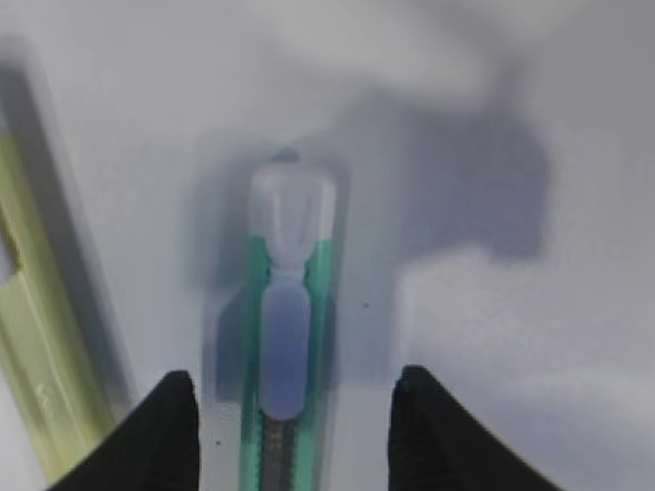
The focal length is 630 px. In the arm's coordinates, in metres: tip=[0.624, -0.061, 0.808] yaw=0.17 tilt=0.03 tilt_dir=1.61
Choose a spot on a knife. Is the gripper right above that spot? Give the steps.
Knife: at (291, 395)
Going straight down, the gripper lands at: (290, 387)
Error right in the picture ≈ 0.000 m
Error up in the picture ≈ -0.001 m
Picture right, in the arm's axes = (cos(yaw), sin(yaw)) = (cos(0.17), sin(0.17)) = (0.986, 0.169)
Picture up, in the arm's axes = (-sin(yaw), cos(yaw)) = (-0.169, 0.986)
Move = error right × picture right + error up × picture up = 0.000 × (0.986, 0.169) + (-0.001) × (-0.169, 0.986) = (0.000, -0.001) m
Target = tip + move = (0.624, -0.061) + (0.000, -0.001) = (0.624, -0.062) m
Length of the move = √(0.000² + (-0.001)²) = 0.001 m
Lined up (within 0.02 m)? 0.001 < 0.02, so yes
